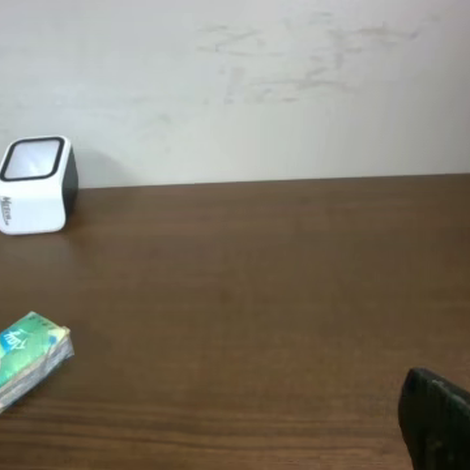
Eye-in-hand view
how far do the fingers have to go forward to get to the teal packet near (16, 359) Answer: Around 167mm forward.
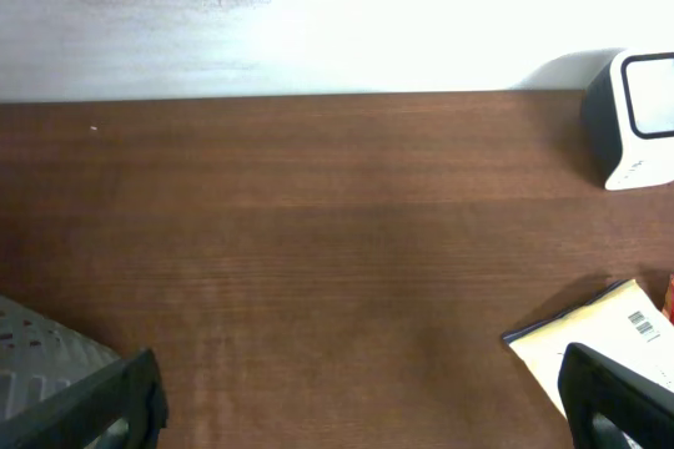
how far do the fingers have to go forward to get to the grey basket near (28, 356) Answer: Around 93mm forward.
